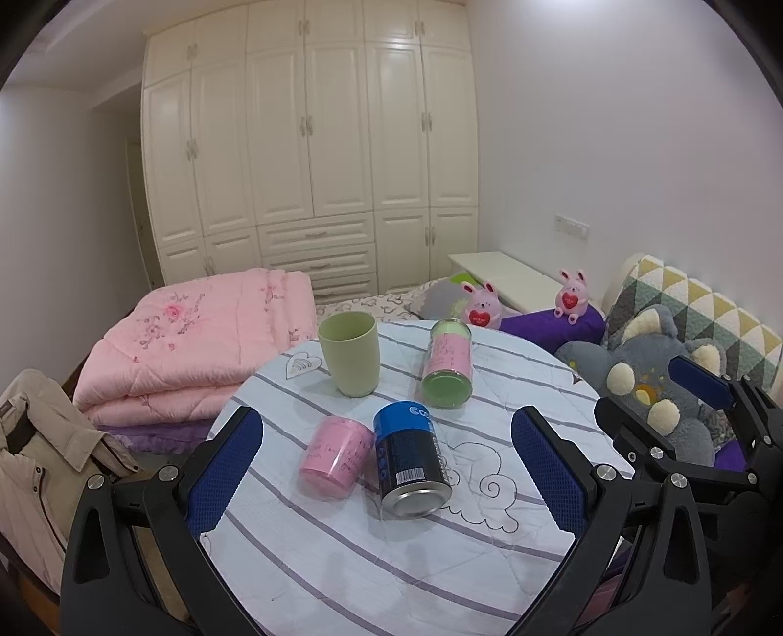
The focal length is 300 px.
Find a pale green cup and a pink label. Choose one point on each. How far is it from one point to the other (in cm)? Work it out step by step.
Pale green cup: pixel (349, 353), depth ≈ 36.3 cm
Pink label: pixel (448, 365), depth ≈ 36.1 cm
Offset across the image ≈ 12.2 cm
Depth offset = 36.3 - 36.1 = 0.2 cm
Straight-line distance = sqrt(offset across the image^2 + depth offset^2) = sqrt(12.2^2 + 0.2^2) = 12.2 cm
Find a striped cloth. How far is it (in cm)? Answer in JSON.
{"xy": [392, 553], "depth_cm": 21.0}
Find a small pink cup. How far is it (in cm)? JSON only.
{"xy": [335, 458], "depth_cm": 25.8}
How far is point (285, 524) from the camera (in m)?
0.23
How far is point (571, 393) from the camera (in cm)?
37.0
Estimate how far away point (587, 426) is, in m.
0.31
